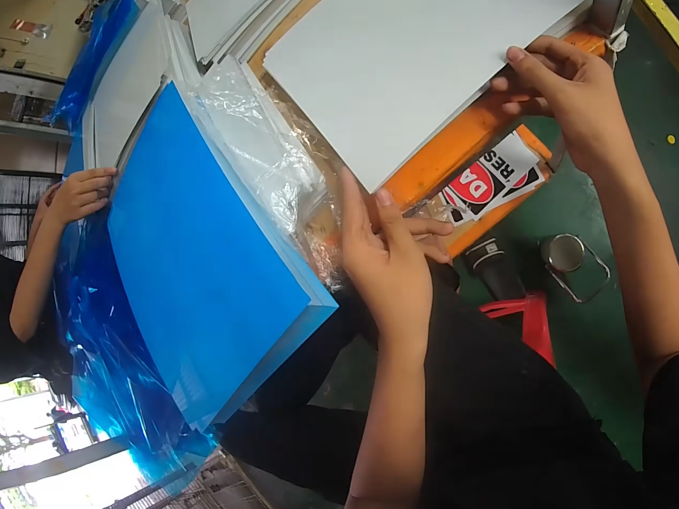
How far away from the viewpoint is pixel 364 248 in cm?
27.1

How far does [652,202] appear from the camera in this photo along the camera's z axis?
0.550 ft

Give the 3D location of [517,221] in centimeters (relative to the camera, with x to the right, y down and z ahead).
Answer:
(51.0, -9.8, 84.5)

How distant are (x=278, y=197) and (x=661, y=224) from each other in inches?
13.19

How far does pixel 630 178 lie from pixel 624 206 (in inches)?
0.99

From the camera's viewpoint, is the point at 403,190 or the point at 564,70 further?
the point at 403,190

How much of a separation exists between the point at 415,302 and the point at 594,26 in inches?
13.08

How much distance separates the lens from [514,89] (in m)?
0.239

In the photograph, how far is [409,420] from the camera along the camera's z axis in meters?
0.287

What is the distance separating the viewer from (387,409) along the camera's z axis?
0.287 meters

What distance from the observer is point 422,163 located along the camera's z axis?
0.292 meters

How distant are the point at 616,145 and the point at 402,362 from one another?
250mm

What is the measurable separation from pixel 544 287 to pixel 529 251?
11.7cm

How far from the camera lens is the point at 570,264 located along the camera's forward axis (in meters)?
0.644

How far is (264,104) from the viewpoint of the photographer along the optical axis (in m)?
0.336

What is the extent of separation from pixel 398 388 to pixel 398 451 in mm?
83

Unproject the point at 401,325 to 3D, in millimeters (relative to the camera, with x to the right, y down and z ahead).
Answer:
(51, 59, 265)

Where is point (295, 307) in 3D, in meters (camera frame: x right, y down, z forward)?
(-0.032, 0.037, 0.233)

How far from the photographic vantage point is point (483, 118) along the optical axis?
0.852ft
